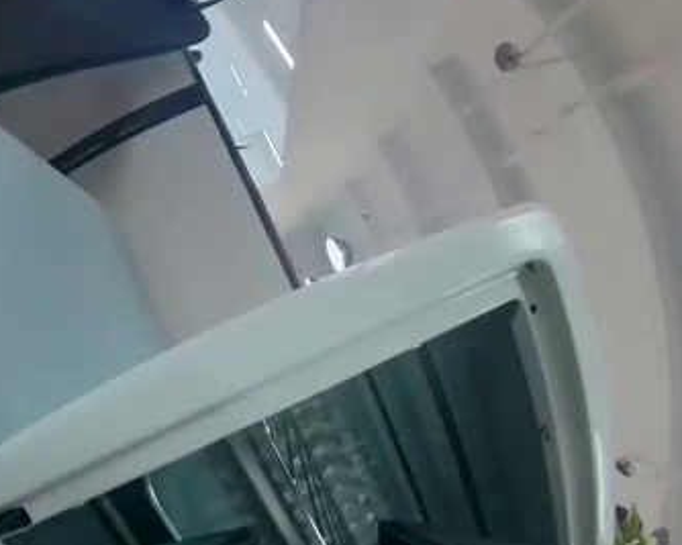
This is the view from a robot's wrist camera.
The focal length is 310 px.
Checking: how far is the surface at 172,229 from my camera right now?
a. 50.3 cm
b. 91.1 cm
a. 50.3 cm

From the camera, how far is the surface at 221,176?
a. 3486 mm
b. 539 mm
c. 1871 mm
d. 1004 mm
b. 539 mm

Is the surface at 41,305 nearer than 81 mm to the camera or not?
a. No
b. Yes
a. No

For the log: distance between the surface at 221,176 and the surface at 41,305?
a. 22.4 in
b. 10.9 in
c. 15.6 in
c. 15.6 in

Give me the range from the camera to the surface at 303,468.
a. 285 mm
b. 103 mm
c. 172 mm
a. 285 mm

